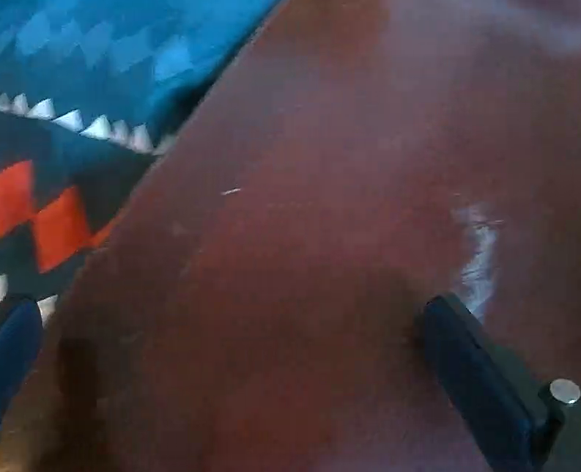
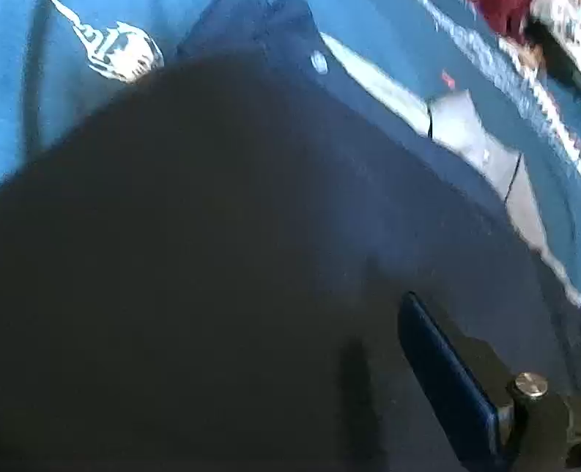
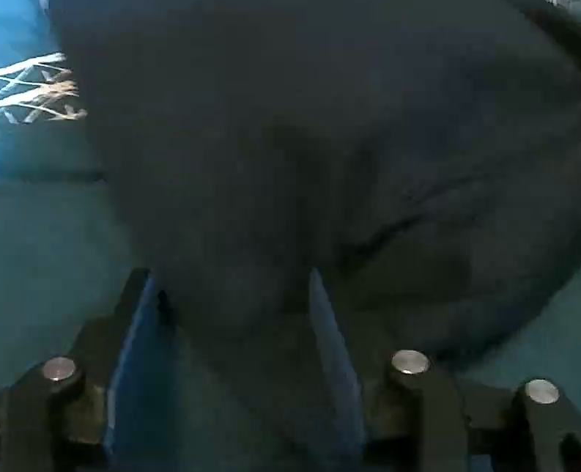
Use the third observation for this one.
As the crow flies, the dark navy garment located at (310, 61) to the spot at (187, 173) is 6.0 cm.
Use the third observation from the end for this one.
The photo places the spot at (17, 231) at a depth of 18.4 cm.
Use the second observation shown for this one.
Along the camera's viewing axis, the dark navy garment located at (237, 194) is 13.9 cm out.
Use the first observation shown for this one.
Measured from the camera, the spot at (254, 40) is 18.1 cm away.
